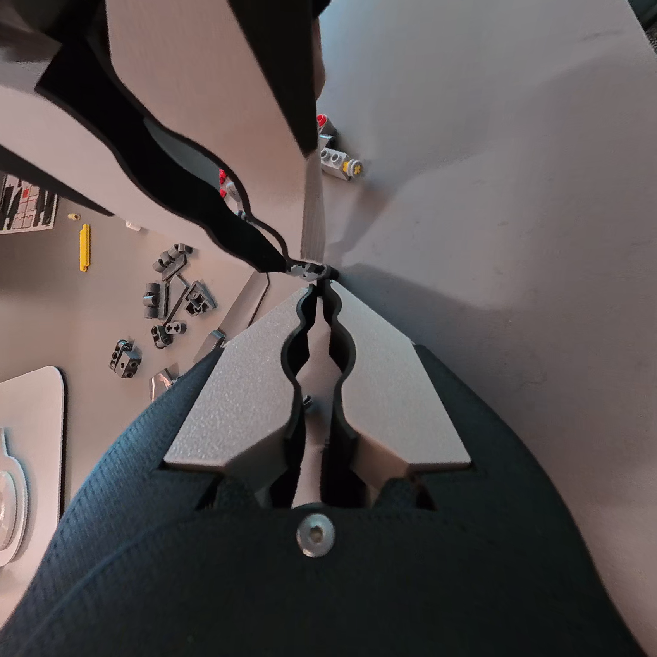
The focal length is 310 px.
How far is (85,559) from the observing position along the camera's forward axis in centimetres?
5.0

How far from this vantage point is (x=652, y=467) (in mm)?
98

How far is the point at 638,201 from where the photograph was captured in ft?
0.35

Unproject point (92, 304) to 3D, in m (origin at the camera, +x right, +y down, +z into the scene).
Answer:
(-0.197, -0.021, 0.253)

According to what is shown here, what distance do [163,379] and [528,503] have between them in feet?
0.64

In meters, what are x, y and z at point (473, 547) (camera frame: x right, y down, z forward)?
(0.022, 0.033, 0.050)

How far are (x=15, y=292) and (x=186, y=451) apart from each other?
41.1 centimetres

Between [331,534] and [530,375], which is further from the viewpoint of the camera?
[530,375]

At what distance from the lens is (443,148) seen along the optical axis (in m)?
0.14

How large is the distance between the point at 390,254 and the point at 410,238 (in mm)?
11

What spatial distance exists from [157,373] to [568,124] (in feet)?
0.78

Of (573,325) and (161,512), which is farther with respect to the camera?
(573,325)

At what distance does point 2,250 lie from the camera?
35.9 centimetres

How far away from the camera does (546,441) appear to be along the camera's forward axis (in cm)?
11.0

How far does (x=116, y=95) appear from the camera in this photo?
6.8 centimetres

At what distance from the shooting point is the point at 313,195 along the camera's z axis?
0.284 feet

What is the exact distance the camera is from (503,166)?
0.410 feet

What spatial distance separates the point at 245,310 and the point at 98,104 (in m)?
0.12

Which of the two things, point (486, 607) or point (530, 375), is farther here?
point (530, 375)

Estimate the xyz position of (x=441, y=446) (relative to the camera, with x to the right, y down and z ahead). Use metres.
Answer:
(0.024, 0.025, 0.068)

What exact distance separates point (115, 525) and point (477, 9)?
0.22 m
